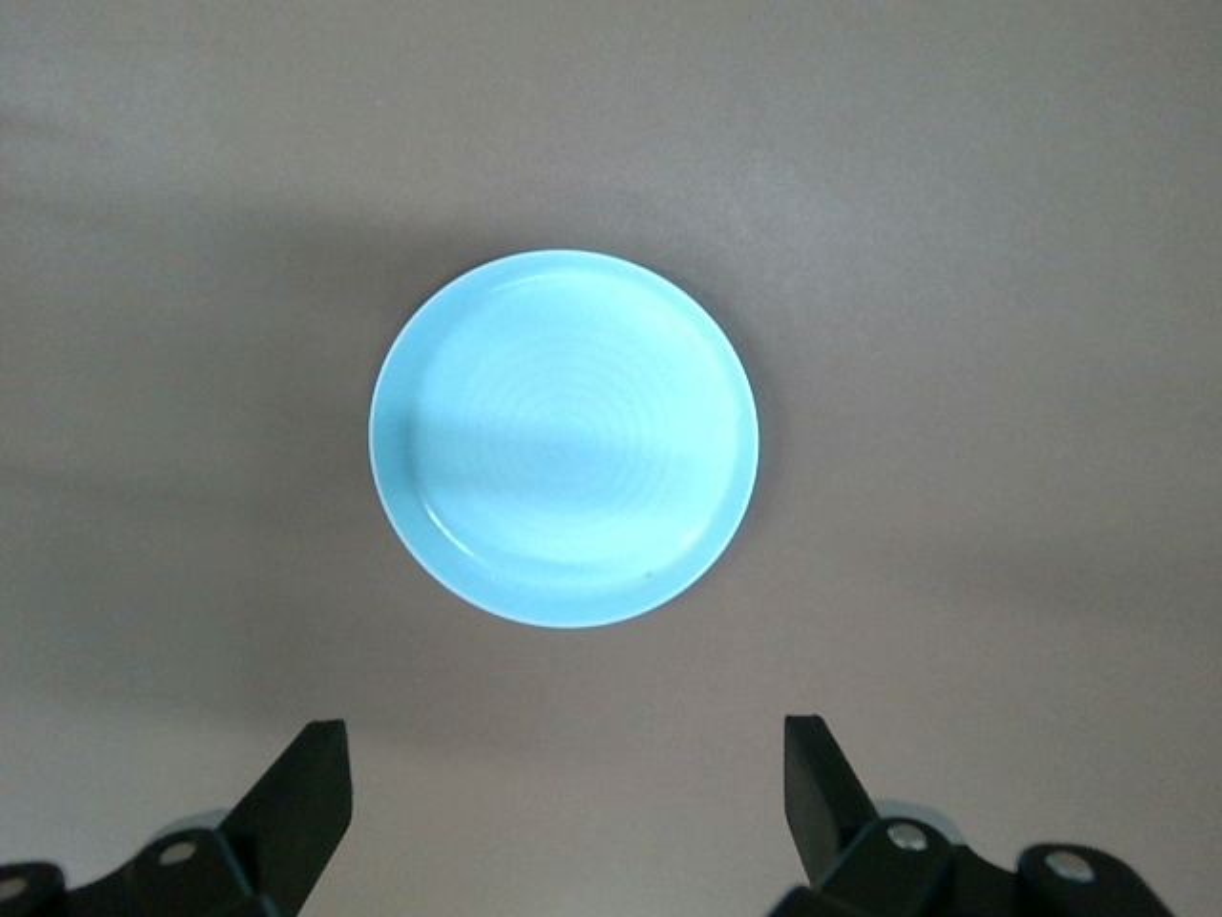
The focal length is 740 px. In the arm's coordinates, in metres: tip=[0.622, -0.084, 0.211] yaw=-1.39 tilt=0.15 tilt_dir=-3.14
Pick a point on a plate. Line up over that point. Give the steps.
Plate: at (566, 438)
Going straight down, the gripper lands at: (601, 466)
Gap right in the picture: about -0.018 m
Gap up in the picture: about 0.015 m
Picture right, in the arm's axes = (cos(yaw), sin(yaw)) = (cos(-1.39), sin(-1.39)) = (0.180, -0.984)
Picture up, in the arm's axes = (-sin(yaw), cos(yaw)) = (0.984, 0.180)
Move = gap right * picture right + gap up * picture up = -0.018 * (0.180, -0.984) + 0.015 * (0.984, 0.180) = (0.012, 0.020) m
Goal = tip + move = (0.622, -0.084) + (0.012, 0.020) = (0.634, -0.064) m
Length of the move = sqrt(0.012^2 + 0.020^2) = 0.023 m
Already lined up (within 0.02 m)? 0.023 >= 0.02, so no
